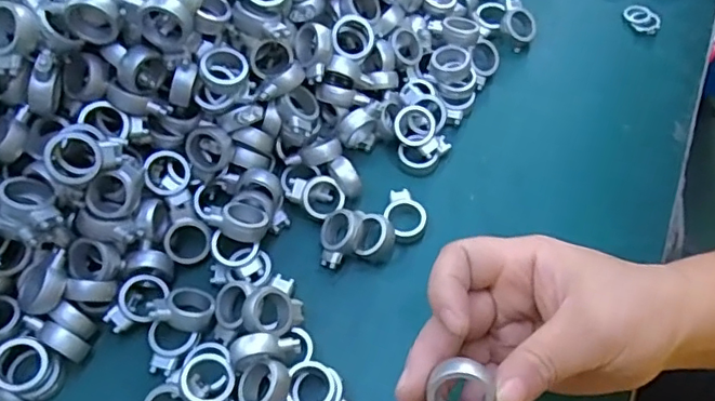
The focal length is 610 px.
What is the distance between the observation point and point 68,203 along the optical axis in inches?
12.94

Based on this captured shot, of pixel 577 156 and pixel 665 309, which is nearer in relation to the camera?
pixel 665 309

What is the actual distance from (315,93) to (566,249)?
18.3 cm

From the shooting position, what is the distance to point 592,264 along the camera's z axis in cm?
26.2

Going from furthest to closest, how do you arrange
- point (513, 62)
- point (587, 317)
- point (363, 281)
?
point (513, 62) > point (363, 281) > point (587, 317)

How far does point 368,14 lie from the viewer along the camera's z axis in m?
0.39

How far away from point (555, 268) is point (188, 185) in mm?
215

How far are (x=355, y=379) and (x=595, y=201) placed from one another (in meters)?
0.19

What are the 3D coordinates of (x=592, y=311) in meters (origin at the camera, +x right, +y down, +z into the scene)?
(0.095, 0.045, 0.241)

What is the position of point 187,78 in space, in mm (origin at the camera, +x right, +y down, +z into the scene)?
(-92, -67, 345)

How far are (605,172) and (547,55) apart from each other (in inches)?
4.04

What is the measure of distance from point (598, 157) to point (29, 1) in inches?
13.27

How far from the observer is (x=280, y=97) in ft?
1.19

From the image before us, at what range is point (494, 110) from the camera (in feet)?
1.34

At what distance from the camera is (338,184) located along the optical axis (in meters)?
0.37

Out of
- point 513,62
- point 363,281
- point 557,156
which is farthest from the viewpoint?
point 513,62

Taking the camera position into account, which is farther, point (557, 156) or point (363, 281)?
point (557, 156)

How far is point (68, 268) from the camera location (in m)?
0.33

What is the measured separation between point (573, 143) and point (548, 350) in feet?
0.65

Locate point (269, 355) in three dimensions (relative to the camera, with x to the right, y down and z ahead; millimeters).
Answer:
(-42, 76, 302)

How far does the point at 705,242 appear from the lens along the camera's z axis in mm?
1188

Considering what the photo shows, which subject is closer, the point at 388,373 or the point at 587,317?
the point at 587,317

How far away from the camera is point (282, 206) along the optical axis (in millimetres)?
372
